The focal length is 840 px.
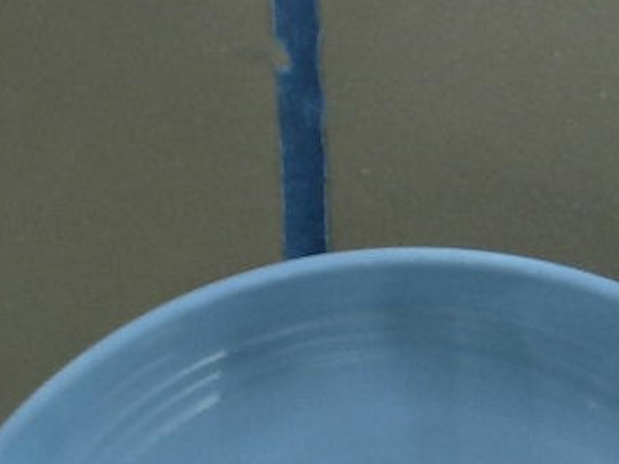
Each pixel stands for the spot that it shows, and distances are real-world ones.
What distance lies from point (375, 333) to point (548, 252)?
0.04m

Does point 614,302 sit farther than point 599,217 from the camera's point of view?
No

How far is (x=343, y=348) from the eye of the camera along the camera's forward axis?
164 mm

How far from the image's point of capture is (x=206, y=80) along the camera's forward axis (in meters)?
0.18

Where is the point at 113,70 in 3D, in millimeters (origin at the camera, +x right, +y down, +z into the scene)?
(-41, -34, 176)

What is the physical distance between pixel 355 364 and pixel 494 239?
0.04 metres

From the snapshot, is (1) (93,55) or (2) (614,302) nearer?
(2) (614,302)

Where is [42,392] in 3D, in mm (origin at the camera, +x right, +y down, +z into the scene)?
(-47, 29, 146)

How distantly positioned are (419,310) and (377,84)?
48 millimetres

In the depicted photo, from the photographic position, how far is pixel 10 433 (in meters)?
0.15

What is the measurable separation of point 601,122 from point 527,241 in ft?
0.09

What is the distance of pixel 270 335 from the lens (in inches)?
6.19

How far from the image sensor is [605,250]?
17.3 cm

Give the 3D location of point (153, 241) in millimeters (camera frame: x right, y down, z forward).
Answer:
(-33, 2, 174)

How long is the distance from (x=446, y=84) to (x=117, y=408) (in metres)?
0.09

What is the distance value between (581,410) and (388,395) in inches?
1.46

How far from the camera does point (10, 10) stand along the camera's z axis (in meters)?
0.18

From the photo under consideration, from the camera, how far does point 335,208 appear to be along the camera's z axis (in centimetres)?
17.4

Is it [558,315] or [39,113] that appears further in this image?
[39,113]

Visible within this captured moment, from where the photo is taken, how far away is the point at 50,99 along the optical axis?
176 millimetres

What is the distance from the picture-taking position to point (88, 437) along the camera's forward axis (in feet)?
0.51
